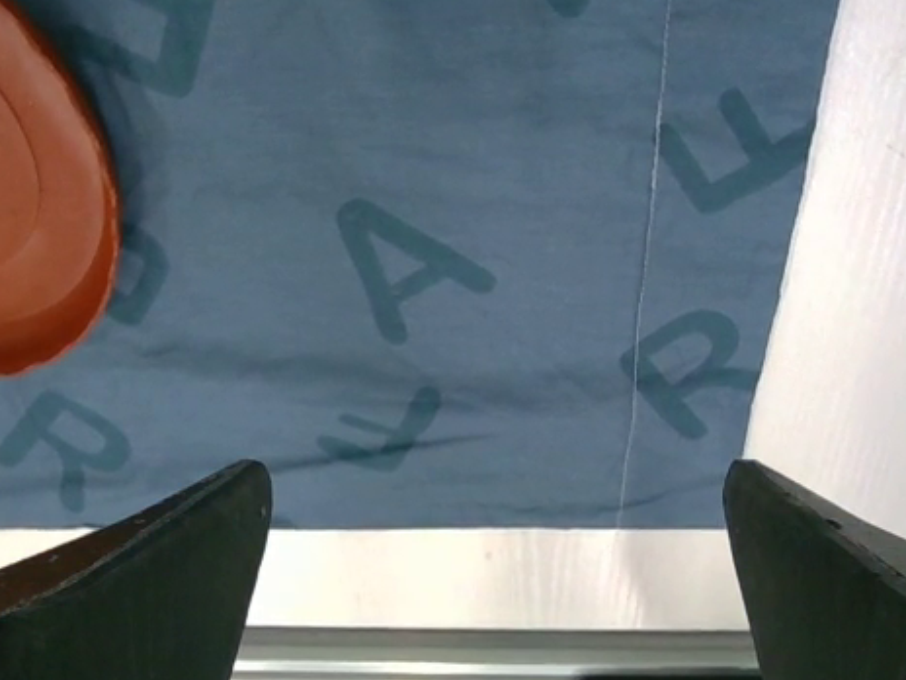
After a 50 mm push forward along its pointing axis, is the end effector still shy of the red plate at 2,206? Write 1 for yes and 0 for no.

1

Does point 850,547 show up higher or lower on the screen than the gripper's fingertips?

In the frame, point 850,547 appears lower than the gripper's fingertips.

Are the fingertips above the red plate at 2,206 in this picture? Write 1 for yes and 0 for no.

0.

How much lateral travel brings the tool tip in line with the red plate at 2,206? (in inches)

Looks like 6.7 in left.

